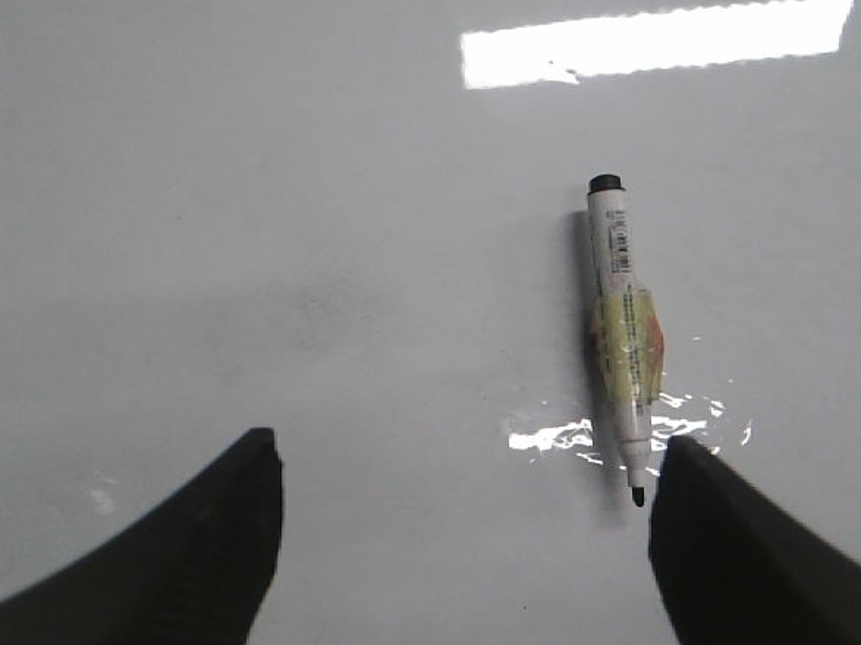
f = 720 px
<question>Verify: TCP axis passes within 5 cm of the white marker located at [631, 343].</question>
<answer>No.</answer>
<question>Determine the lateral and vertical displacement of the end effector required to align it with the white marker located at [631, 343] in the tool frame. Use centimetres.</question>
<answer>right by 6.5; down by 5.1</answer>
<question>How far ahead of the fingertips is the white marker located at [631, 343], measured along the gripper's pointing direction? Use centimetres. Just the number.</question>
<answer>15.5</answer>
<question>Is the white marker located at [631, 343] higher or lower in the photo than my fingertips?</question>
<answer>Higher.</answer>
